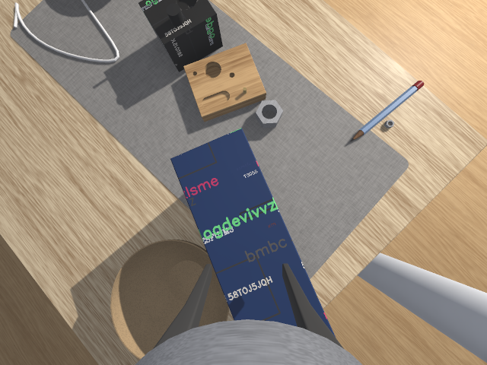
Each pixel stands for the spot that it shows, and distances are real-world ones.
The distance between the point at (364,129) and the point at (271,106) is 5.1 inches.
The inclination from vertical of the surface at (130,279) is 24 degrees.
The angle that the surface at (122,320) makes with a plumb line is 14 degrees.
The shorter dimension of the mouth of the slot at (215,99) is 0.7 inches.
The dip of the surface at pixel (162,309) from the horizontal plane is 48 degrees.
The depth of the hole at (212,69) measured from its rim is 0.4 inches.
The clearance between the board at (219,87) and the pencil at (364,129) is 5.2 inches.
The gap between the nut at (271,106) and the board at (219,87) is 0.3 inches.
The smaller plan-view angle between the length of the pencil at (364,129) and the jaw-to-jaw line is 39 degrees.
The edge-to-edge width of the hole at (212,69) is 1.0 inches.
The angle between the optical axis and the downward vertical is 7 degrees.
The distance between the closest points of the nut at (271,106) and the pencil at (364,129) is 3.9 inches.
